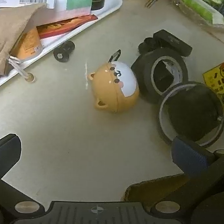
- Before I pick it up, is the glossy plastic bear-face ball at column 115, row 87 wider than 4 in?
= No
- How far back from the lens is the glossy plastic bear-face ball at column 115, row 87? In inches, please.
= 10.8
